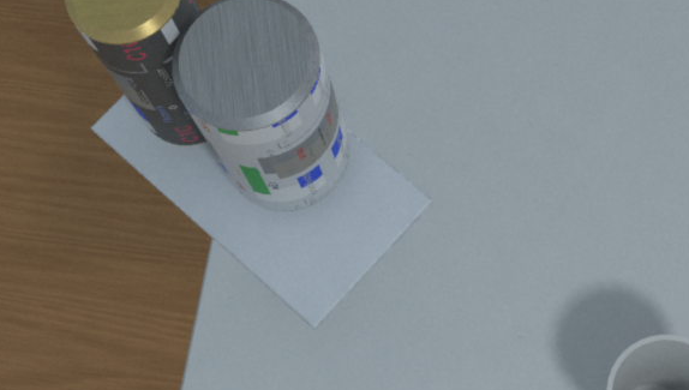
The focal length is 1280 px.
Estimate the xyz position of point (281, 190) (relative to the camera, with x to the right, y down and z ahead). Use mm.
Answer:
(-31, -2, 631)

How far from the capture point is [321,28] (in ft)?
2.98

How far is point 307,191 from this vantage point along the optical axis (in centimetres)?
64.2

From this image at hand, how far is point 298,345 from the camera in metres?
0.84

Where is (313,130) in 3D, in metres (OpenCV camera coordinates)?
(-0.014, -0.030, 0.588)

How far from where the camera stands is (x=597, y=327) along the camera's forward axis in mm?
816

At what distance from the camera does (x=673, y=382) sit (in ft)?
2.56

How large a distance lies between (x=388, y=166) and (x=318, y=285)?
0.07 metres

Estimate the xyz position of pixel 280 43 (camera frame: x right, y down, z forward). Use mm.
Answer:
(-28, -66, 562)

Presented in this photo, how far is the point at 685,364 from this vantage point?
2.444ft

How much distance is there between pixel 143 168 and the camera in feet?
2.24

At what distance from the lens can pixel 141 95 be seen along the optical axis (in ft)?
2.03

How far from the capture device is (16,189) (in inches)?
75.59
